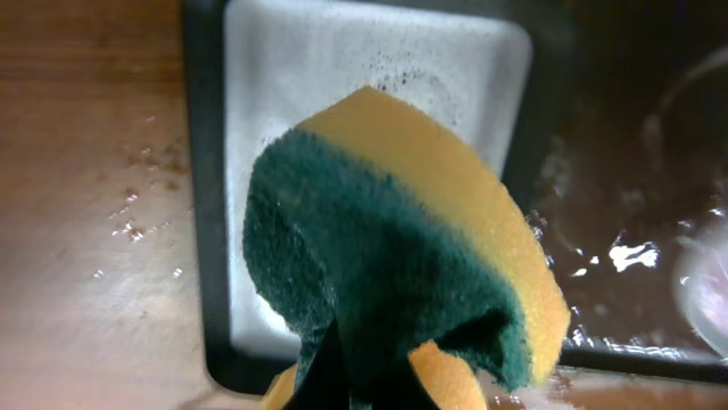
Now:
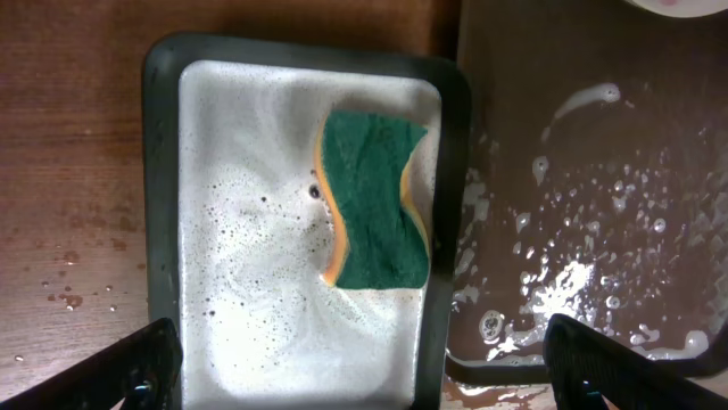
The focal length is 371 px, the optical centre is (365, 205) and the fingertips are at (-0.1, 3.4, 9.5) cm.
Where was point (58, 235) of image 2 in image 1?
[118, 170]
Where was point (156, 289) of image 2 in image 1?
[205, 232]
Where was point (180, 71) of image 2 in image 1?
[224, 4]
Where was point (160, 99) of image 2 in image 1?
[203, 38]
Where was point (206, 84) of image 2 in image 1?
[254, 19]
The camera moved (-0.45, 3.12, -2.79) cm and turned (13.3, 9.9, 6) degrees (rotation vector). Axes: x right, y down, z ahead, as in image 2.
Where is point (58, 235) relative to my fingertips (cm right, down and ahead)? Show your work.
Match in image 1: (118, 170)
Lens distortion: small
With the camera's turn undone = (118, 170) rotated by (-13.3, -9.9, -6) degrees = (10, 292)
Parallax in y = 292 - 235 = 57 px
Pixels from centre = 292 - 205 = 87 px
Depth = (focal length · move down - pixels from centre · move ahead) / parallax = (371 · 3.12 - 87 · (-2.79)) / 57 = (1157.52 - (-242.73)) / 57 = 1400.25 / 57 = 24.6 cm
Right of the camera ≈ -20.7 cm
Down from the camera ≈ 2.0 cm
Offset = (right, down, depth) - fingertips = (-20.7, 2.0, 24.6) - (-0.1, 3.4, 9.5) = (-20.6, -1.4, 15.1) cm
Between the fingers? no
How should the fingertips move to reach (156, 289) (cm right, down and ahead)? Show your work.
Match in image 1: (205, 232)
Lens distortion: small
With the camera's turn undone = (205, 232) rotated by (-13.3, -9.9, -6) degrees = (120, 353)
Parallax in y = 353 - 289 = 64 px
Pixels from centre = 353 - 205 = 148 px
Depth = (focal length · move down - pixels from centre · move ahead) / parallax = (371 · 3.12 - 148 · (-2.79)) / 64 = (1157.52 - (-412.92)) / 64 = 1570.44 / 64 = 24.5 cm
Right of the camera ≈ -14.0 cm
Down from the camera ≈ 5.6 cm
Offset = (right, down, depth) - fingertips = (-14.0, 5.6, 24.5) - (-0.1, 3.4, 9.5) = (-13.9, 2.2, 15.0) cm
Between the fingers? no
